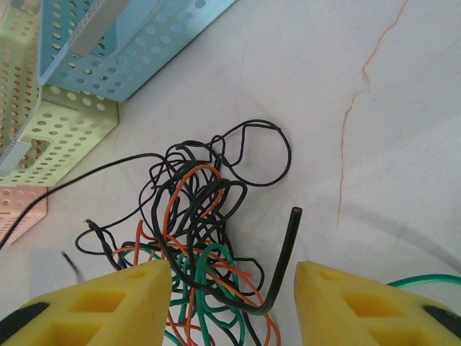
If a marble started at the pink basket @ (15, 198) and rolled straight toward the left edge of the photo, would it cross the photo's centre line? No
If air were blown at the pale green basket @ (52, 125) from the outside inward toward the photo's middle, which way would the pale green basket @ (52, 125) be pushed, right or left? Right
Placing a thin print of this photo face up on a lightbox and looking down, which side would the pink basket @ (15, 198) appear on: right or left? Left
